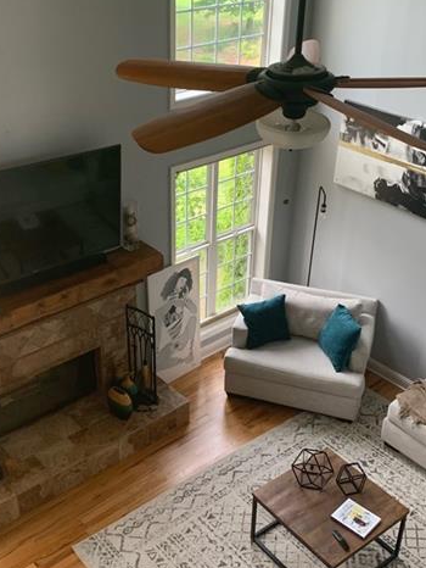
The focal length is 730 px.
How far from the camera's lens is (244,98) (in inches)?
87.4

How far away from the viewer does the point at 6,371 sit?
505cm

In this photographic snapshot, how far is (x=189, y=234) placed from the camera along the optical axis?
6256 millimetres

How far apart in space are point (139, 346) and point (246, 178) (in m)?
1.81

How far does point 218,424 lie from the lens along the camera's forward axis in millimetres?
5901

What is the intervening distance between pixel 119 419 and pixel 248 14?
3379mm

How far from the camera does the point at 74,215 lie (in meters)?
4.98

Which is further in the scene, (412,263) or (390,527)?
(412,263)

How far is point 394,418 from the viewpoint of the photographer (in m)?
5.49

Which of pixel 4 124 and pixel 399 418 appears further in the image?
pixel 399 418

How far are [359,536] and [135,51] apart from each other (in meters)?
3.46

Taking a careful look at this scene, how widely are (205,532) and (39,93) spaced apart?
3110 millimetres

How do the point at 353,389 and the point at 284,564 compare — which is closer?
the point at 284,564

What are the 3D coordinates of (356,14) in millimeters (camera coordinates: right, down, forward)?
(1112, -2100, 5674)

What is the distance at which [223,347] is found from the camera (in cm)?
688

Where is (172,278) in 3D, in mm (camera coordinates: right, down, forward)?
(-339, -46, 6009)

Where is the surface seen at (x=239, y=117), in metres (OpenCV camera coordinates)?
(0.08, -0.51, 2.25)

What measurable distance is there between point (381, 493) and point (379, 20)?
11.3 feet

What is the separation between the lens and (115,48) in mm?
4862

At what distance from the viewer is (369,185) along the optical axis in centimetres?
598

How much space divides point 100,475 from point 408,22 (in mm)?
4013
